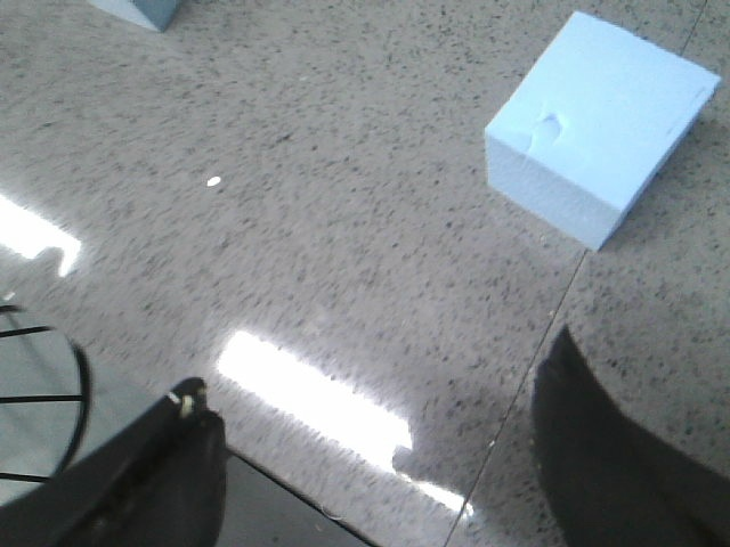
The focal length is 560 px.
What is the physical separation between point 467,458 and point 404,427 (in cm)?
3.0

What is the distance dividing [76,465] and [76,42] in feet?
1.16

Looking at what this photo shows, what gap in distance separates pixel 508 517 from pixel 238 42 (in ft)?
0.94

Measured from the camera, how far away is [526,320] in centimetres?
25.5

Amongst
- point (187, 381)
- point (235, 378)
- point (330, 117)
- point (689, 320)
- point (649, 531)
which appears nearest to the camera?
point (649, 531)

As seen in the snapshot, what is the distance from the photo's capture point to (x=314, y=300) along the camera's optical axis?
280 mm

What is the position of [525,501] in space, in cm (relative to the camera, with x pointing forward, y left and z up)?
(23.7, -6.9, -10.1)

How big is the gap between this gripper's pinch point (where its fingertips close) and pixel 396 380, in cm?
14.8

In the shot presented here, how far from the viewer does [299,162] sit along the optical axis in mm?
301

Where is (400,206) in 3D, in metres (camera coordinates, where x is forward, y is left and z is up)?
(0.282, -0.020, 0.027)

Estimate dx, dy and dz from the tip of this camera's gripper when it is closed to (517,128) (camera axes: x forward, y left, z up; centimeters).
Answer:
(10.2, -5.7, 8.3)

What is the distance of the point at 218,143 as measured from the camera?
0.32m

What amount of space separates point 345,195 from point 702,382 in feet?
0.59

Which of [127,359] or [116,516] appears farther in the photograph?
[127,359]

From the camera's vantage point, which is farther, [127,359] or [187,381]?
[127,359]

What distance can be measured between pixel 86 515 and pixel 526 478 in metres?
0.21

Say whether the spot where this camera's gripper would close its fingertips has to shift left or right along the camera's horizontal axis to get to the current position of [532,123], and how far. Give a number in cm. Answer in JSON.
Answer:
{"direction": "right", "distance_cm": 6.3}

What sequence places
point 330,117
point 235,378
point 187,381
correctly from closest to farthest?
point 187,381 → point 235,378 → point 330,117

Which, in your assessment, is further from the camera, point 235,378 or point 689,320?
point 235,378

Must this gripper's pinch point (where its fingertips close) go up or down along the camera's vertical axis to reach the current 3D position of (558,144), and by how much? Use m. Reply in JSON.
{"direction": "up", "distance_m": 0.076}

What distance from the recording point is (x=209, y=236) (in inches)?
11.92

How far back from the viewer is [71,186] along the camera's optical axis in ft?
1.09

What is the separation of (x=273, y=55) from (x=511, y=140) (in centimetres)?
16.6

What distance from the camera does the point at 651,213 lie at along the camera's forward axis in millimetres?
255

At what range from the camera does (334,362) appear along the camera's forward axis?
270mm

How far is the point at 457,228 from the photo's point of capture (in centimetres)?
27.3

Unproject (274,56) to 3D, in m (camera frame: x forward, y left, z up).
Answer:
(0.322, 0.050, 0.116)
